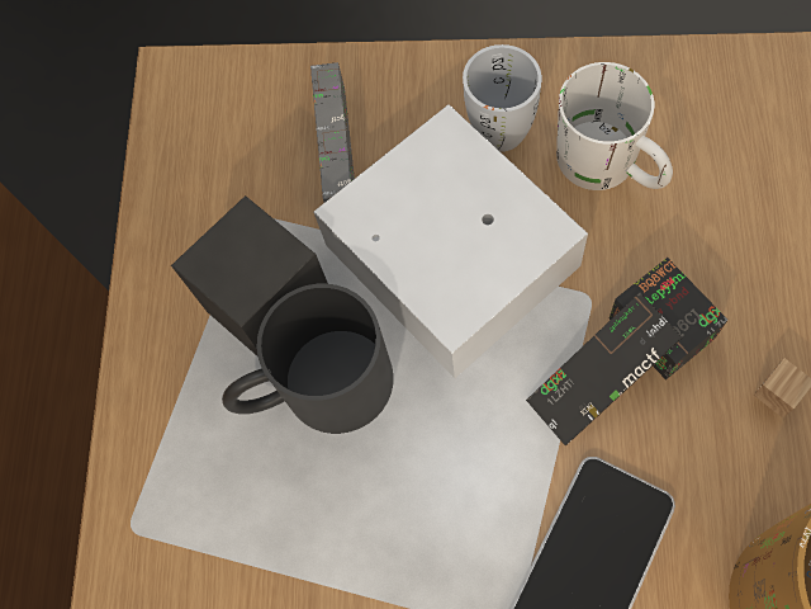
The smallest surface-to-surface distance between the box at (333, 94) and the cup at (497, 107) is 4 inches.
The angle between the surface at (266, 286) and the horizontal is 0 deg.
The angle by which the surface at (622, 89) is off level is 88 deg.
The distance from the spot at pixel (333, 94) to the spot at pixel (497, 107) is 5 inches.
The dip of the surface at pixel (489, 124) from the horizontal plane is 87 deg.
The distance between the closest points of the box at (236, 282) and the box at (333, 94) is 2 inches.
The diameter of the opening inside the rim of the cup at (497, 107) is 2 inches.
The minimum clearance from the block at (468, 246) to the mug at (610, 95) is 2 inches.
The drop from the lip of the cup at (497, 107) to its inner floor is 3 inches.
